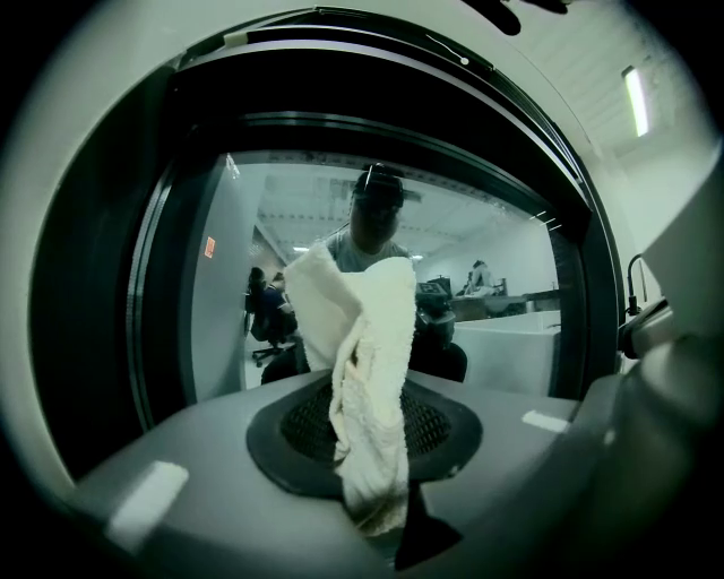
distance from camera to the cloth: 7.9 centimeters
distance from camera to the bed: Not found
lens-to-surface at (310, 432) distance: 7.7 centimeters
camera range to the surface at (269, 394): 6.5 centimeters
